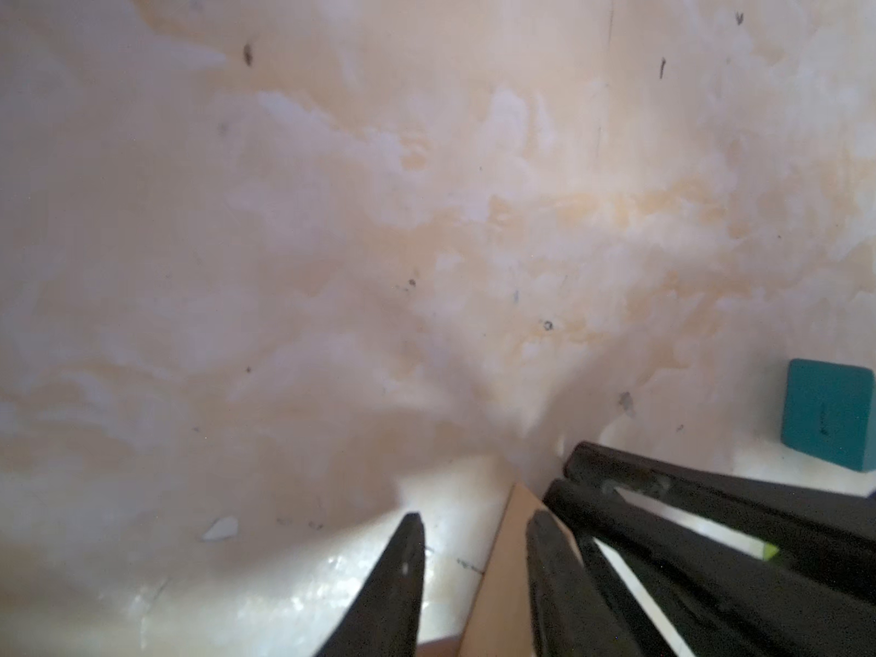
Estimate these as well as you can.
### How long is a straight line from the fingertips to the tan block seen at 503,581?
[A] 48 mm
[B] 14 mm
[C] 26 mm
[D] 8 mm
C

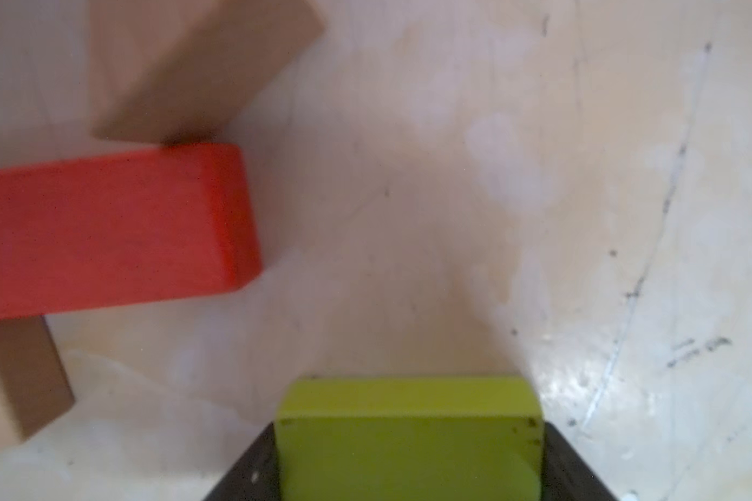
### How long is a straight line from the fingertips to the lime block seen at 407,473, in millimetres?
13 mm

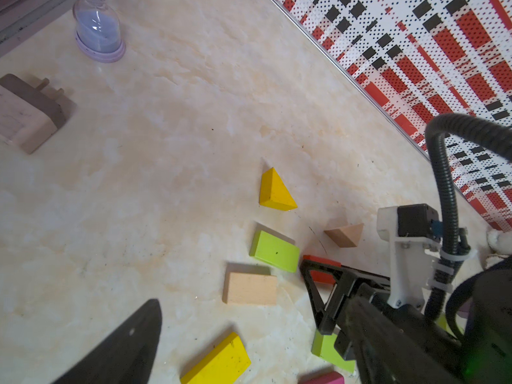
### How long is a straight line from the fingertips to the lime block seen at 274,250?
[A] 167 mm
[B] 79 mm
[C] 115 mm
A

